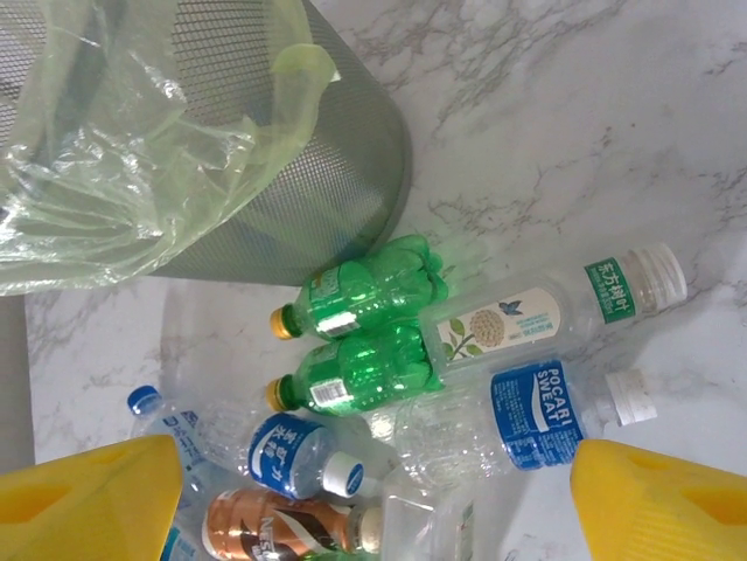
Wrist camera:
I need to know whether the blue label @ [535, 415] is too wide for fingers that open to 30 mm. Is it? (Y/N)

Y

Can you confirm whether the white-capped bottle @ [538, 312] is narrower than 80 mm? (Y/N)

Y

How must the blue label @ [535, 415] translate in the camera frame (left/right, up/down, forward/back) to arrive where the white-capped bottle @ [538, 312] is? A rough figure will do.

right 6 mm / up 61 mm / forward 11 mm

